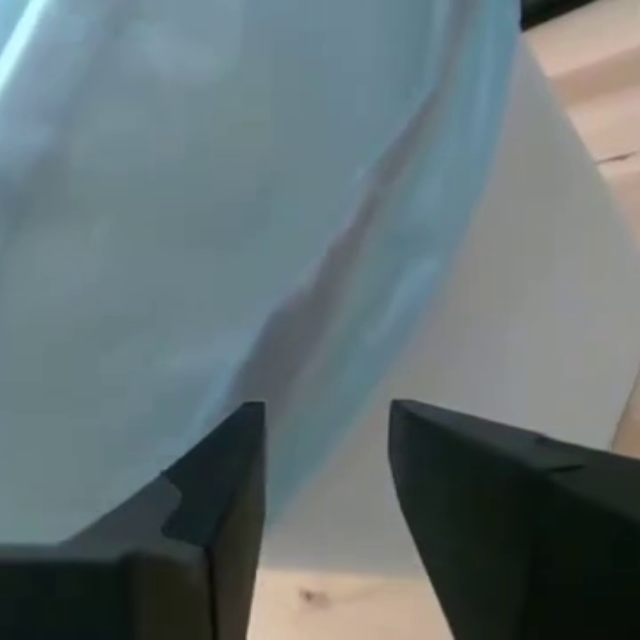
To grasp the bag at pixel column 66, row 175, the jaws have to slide left.
